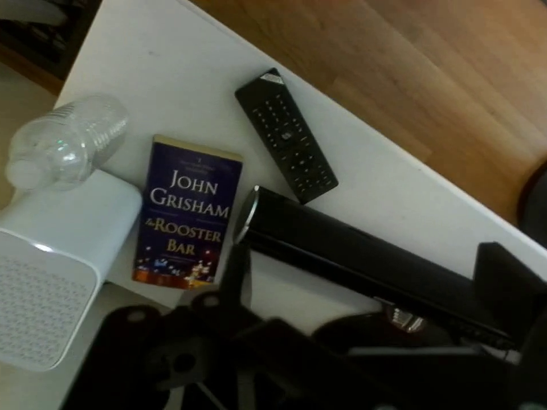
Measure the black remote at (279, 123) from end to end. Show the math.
True size ≈ 15.9 cm
Opposite edges: (254, 79), (320, 195)
Apparent size = √((320 − 254)² + (195 − 79)²) = 133 px
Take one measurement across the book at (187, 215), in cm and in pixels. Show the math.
True size ≈ 10.4 cm
Opposite edges: (142, 206), (227, 224)
Apparent size = √((227 − 142)² + (224 − 206)²) = 87 px
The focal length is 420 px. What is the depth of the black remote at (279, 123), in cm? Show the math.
Depth = focal length × true size ÷ apparent size = 420 × 15.9 ÷ 133 = 50.2 cm
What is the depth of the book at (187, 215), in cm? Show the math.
Depth = focal length × true size ÷ apparent size = 420 × 10.4 ÷ 87 = 50.2 cm
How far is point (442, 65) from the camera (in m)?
1.135
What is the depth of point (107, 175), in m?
0.493
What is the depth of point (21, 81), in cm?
96.3
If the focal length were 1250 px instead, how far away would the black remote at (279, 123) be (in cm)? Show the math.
Depth = focal length × true size ÷ apparent size = 1250 × 15.9 ÷ 133 = 149.4 cm
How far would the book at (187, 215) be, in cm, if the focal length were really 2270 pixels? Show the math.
Depth = focal length × true size ÷ apparent size = 2270 × 10.4 ÷ 87 = 271.4 cm
